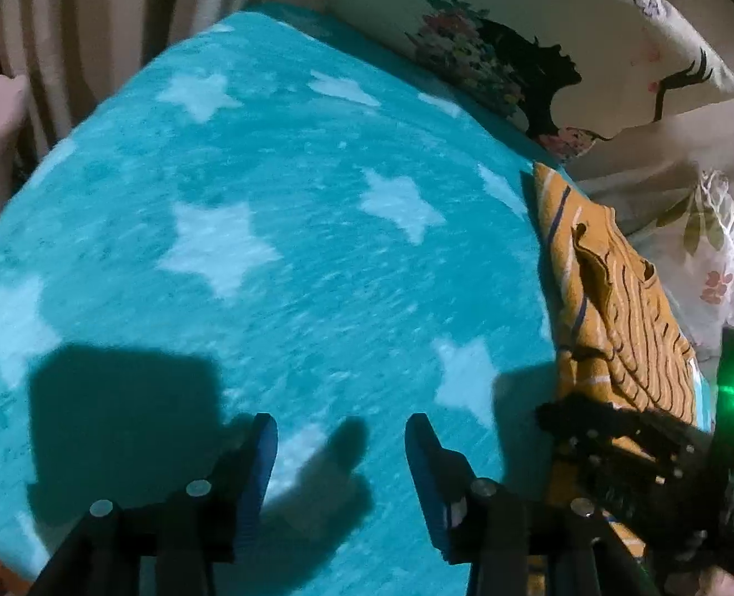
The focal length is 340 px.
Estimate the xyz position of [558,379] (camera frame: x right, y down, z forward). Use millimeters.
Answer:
(151, 60, 232)

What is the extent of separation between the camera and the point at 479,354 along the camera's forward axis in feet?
0.688

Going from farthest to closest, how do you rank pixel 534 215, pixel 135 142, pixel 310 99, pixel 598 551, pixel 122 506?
pixel 534 215 > pixel 310 99 > pixel 135 142 > pixel 122 506 > pixel 598 551

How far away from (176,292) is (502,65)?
318 millimetres

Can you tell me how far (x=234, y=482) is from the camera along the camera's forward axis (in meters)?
0.076

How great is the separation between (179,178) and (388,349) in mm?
154

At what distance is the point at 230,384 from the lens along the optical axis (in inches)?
5.73

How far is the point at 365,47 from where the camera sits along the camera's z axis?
0.276 metres

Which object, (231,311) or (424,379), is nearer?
(231,311)

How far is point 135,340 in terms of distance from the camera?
133 millimetres

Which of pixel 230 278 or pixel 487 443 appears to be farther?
pixel 487 443

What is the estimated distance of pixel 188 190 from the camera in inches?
6.52

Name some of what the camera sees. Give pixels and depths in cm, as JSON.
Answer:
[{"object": "blanket", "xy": [290, 181], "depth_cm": 19.3}]

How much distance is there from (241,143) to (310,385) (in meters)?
0.151

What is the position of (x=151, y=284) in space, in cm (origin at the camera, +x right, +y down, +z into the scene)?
(-10.5, -0.9, 14.4)

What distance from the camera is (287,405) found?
15.3 centimetres

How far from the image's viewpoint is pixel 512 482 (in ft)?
0.624

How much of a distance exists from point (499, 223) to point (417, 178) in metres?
0.079
